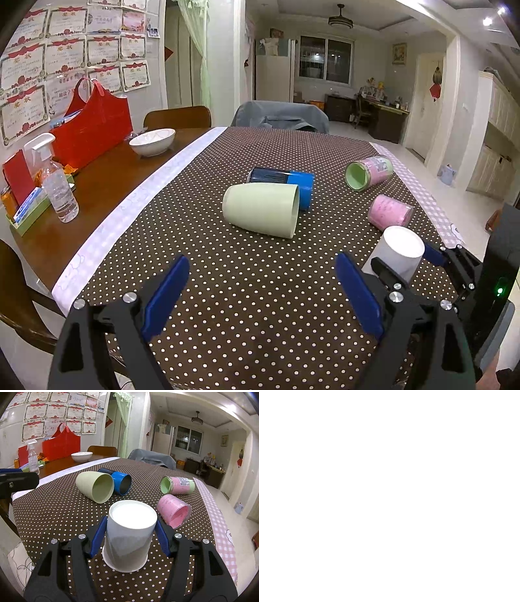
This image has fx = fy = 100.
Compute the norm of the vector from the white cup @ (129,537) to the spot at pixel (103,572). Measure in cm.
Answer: 9.1 centimeters.
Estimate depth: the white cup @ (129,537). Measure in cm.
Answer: 8.5 centimeters.
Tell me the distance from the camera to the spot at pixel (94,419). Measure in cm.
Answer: 113.1 centimeters.
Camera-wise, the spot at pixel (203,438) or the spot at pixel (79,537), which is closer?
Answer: The spot at pixel (79,537).
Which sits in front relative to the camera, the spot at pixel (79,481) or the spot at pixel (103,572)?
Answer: The spot at pixel (103,572).
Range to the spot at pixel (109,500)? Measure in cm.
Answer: 27.9 centimeters.
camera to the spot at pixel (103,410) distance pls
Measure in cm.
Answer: 120.0 centimeters.
